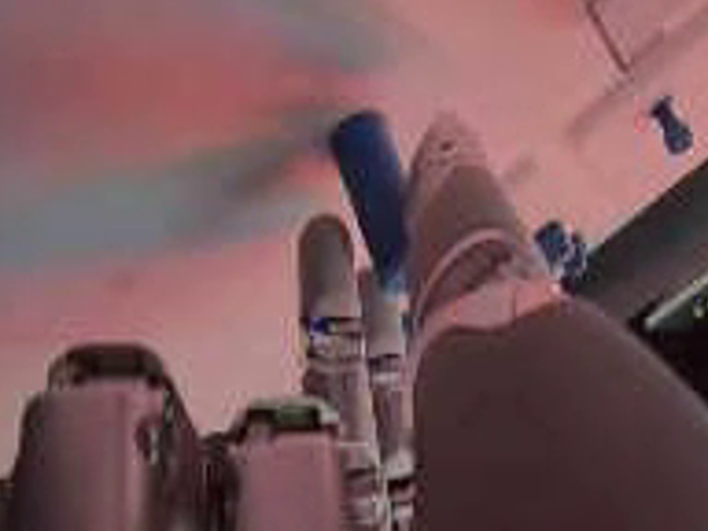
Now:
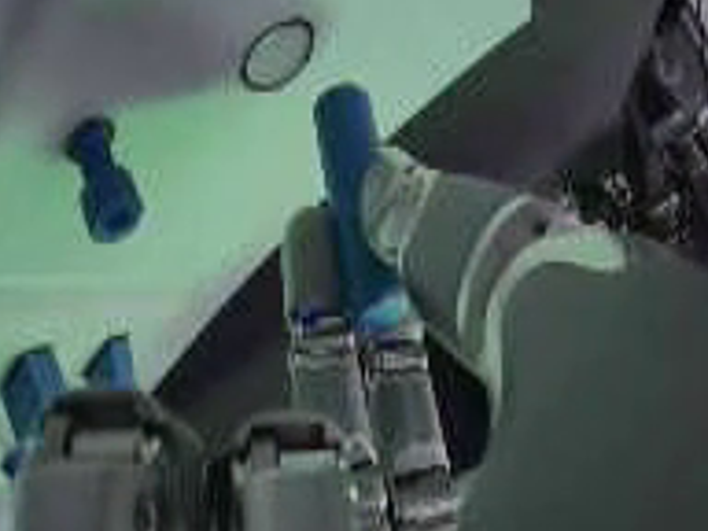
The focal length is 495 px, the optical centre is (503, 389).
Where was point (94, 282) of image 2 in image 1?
[594, 185]
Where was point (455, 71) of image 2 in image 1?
out of view
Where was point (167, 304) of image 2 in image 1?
[596, 220]
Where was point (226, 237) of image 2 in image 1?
[643, 183]
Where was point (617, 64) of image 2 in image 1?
out of view
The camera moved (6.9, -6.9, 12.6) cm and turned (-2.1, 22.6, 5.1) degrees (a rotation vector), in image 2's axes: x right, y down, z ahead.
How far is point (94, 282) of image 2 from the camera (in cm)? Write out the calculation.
In image 1: (594, 185)
Lens distortion: too large to triangulate
Estimated depth ≈ 12.4 cm
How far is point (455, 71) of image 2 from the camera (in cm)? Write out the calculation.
In image 1: out of view, so can't triangulate
Estimated depth ≈ 20.1 cm
